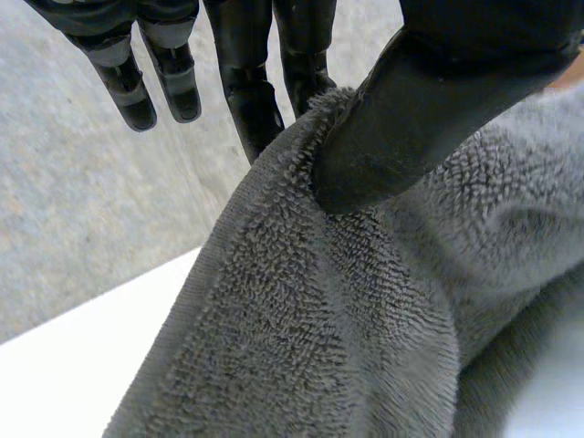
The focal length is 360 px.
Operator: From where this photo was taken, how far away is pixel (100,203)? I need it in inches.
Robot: 24.2 inches
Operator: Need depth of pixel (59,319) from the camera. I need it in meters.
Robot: 0.584 meters
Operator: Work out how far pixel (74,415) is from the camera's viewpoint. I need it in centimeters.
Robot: 32.7 centimeters
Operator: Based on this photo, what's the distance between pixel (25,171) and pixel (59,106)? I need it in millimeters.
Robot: 117 millimeters
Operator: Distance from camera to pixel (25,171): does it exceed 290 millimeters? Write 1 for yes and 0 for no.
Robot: 1
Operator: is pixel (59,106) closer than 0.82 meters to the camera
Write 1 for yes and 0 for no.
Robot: 1
